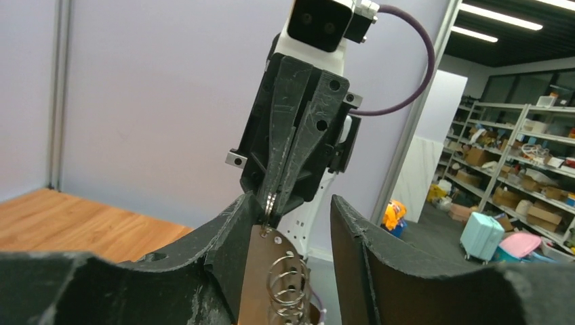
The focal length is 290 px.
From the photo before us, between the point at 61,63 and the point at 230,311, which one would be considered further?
the point at 61,63

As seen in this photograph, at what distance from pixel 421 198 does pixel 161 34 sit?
3988mm

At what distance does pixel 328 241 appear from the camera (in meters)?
0.95

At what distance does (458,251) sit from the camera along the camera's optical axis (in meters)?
3.48

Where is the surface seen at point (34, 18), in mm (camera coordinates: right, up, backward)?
(-661, 377, -745)

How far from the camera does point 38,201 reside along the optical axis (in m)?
0.81

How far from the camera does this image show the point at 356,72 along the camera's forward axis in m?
0.81

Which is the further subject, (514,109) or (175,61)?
(514,109)

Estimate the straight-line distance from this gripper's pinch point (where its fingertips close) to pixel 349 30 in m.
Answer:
0.14

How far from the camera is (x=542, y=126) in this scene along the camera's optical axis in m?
4.30

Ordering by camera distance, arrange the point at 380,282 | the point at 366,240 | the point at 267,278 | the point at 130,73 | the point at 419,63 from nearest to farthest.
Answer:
the point at 380,282 < the point at 366,240 < the point at 267,278 < the point at 419,63 < the point at 130,73

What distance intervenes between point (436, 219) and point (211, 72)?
450.1 centimetres

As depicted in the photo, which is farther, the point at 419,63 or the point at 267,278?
the point at 419,63

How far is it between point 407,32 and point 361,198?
482 millimetres

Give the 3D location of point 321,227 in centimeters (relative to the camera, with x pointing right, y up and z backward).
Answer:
(9.3, -19.8, -93.9)

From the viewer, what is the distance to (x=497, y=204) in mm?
4313

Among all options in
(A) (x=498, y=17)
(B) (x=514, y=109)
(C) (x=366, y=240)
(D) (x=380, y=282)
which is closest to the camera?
(D) (x=380, y=282)

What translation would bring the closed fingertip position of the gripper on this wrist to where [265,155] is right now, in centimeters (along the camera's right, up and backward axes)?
(-1.8, 2.5, -6.4)

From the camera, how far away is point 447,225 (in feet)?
14.16

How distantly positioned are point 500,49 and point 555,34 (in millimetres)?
966

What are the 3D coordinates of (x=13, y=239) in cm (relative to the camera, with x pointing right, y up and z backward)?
(-62.2, -16.5, -64.7)

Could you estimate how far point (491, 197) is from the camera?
4.45 m

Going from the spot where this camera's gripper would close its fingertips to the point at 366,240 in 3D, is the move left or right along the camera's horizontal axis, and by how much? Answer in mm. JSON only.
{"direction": "right", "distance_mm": 24}

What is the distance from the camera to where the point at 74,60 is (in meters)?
0.85

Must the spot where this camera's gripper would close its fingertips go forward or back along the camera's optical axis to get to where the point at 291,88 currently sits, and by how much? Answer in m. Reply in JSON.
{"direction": "forward", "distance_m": 0.053}

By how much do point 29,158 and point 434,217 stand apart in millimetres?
4816

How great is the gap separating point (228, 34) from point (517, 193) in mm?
4976
